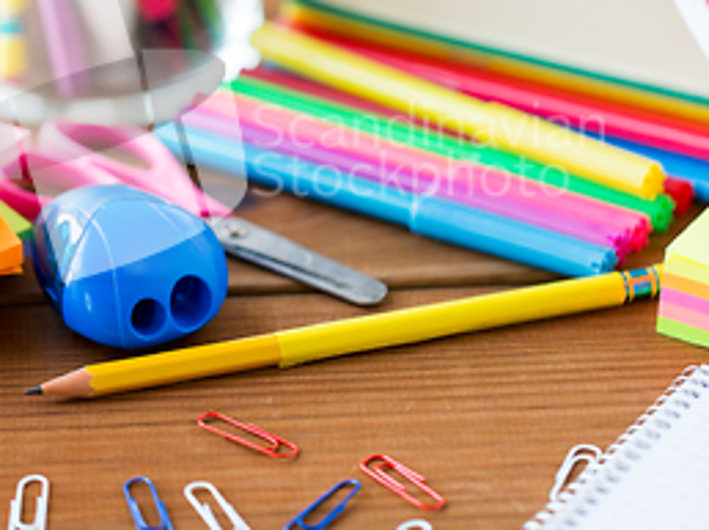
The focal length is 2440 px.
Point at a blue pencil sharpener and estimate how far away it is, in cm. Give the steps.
Pixel: (127, 267)
Edges: (34, 234), (223, 297)
Apparent size = sqrt((223 - 34)**2 + (297 - 234)**2) = 199 px
Physical size ~ 5.7 cm
Depth = focal length * physical size / apparent size = 2440 * 5.7 / 199 = 69.9 cm
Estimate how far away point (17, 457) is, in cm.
67.7
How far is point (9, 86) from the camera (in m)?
0.796
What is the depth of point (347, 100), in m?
0.802
